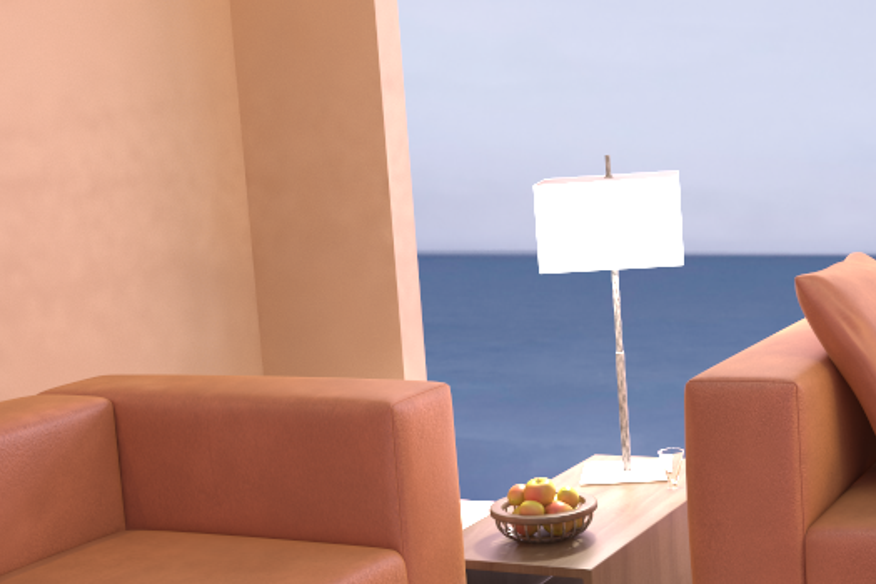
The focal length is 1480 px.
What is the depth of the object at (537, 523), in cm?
321.6
